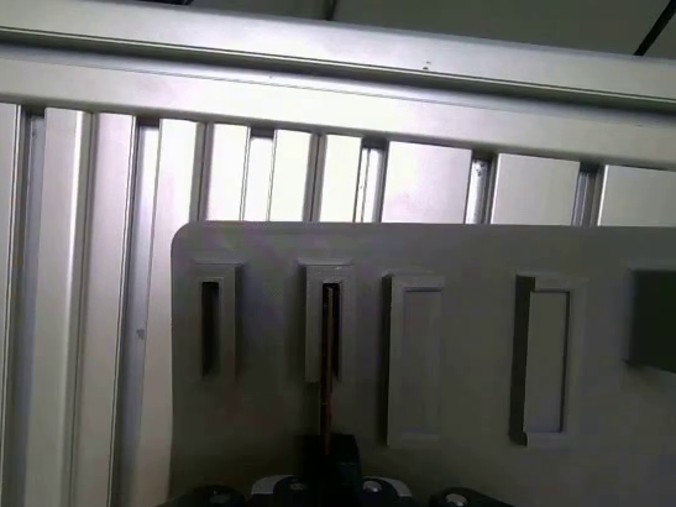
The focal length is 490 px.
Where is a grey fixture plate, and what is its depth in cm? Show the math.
Pixel: (548, 426)
Edges: (423, 498), (427, 225)
Apparent size = sqrt((427 - 423)^2 + (498 - 225)^2) = 273 px
True size: about 9.6 cm
Distance = focal length * true size / apparent size = 490 * 9.6 / 273 = 17.2 cm
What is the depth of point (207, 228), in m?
0.161
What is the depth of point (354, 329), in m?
0.164
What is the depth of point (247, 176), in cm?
17.1
